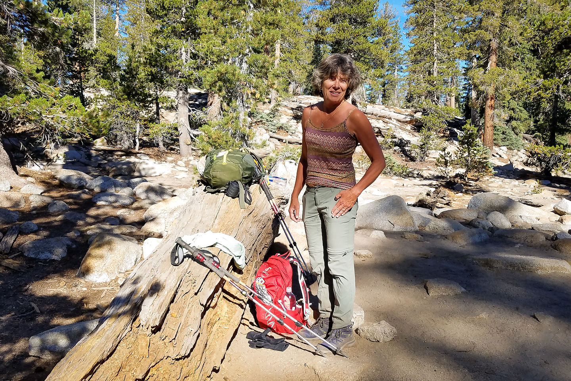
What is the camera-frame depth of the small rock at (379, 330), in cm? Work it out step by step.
Edges: (357, 332), (396, 330)
Physical size across the line of sight ≈ 38.1 cm
Apparent size = √((396 − 357)² + (332 − 330)²) = 39 px
Focal length ≈ 330 px
Distance = focal length × physical size / apparent size = 330 × 38.1 / 39 = 322.4 cm
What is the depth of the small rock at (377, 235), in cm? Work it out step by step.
Edges: (369, 235), (386, 237)
Physical size across the line of sight ≈ 30.9 cm
Apparent size = √((386 − 369)² + (237 − 235)²) = 17 px
Distance = focal length × physical size / apparent size = 330 × 30.9 / 17 = 599.8 cm
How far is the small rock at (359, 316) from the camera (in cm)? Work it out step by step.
Edges: (358, 304), (353, 329)
Physical size across the line of sight ≈ 25.9 cm
Apparent size = √((358 − 353)² + (329 − 304)²) = 25 px
Distance = focal length × physical size / apparent size = 330 × 25.9 / 25 = 341.9 cm
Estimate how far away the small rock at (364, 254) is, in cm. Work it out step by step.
Edges: (354, 253), (372, 253)
Physical size across the line of sight ≈ 28.7 cm
Apparent size = 372 − 354 = 18 px
Distance = focal length × physical size / apparent size = 330 × 28.7 / 18 = 526.2 cm
